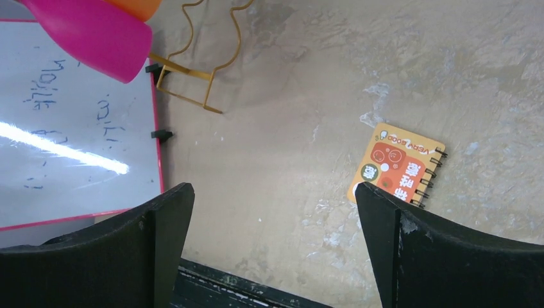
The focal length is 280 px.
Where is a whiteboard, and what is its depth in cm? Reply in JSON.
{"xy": [80, 152], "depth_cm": 53.4}
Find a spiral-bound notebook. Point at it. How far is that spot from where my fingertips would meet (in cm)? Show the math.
Where the fingertips would meet: at (274, 187), depth ≈ 15.0 cm
Spiral-bound notebook: at (399, 163), depth ≈ 32.1 cm
Forward = object depth − fingertip depth = 32.1 − 15.0 = 17.1 cm
Right of the fingertips ≈ 14.3 cm
Down from the fingertips ≈ -0.9 cm
Total distance = √(forward² + right² + down²) = √(17.1² + 14.3² + (-0.9)²) = 22.3 cm
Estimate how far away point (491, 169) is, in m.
0.28
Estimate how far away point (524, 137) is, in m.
0.27
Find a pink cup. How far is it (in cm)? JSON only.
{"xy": [102, 36], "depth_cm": 31.4}
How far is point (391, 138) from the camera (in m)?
0.33
